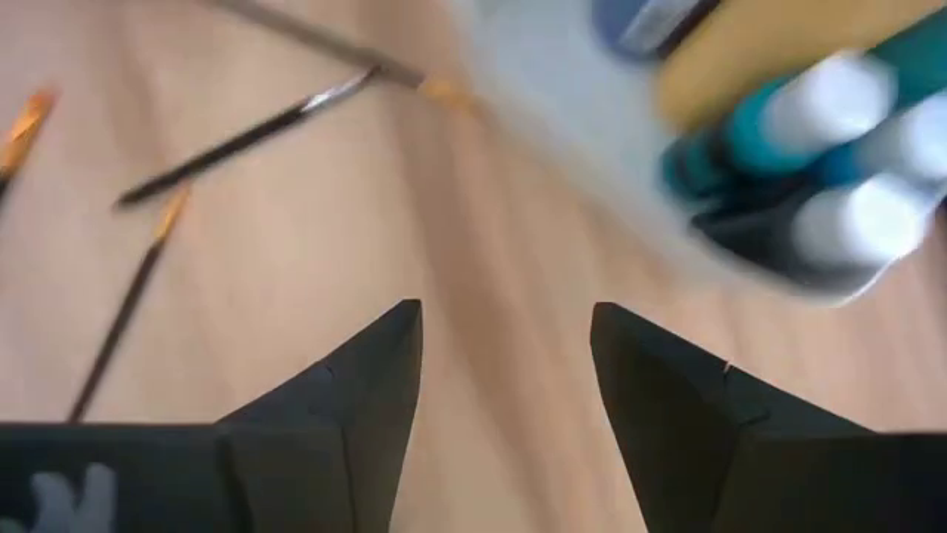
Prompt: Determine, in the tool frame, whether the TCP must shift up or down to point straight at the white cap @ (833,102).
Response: up

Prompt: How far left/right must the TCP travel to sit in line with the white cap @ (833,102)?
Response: right: 10.5 centimetres

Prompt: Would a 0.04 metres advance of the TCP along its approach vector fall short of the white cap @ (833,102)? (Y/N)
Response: Y

